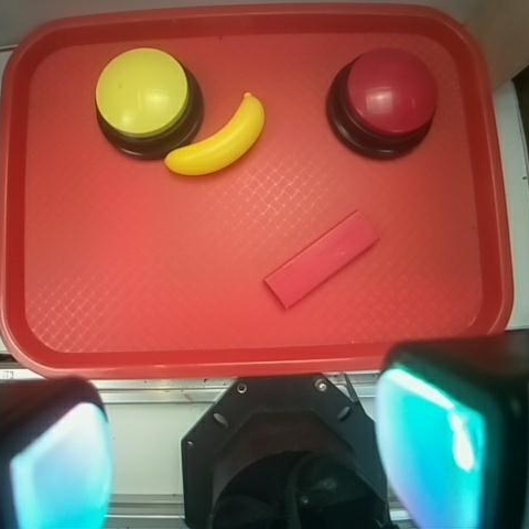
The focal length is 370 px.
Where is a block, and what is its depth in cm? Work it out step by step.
Pixel: (320, 259)
Edge pixels: (275, 295), (370, 224)
Size in pixels = √((370 − 275)² + (295 − 224)²) = 119 px
Real size ≈ 9.3 cm
Depth = focal length × real size ÷ size in pixels = 370 × 9.3 ÷ 119 = 28.9 cm
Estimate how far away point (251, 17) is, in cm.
29.3
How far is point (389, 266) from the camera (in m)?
0.293
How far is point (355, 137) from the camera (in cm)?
28.8
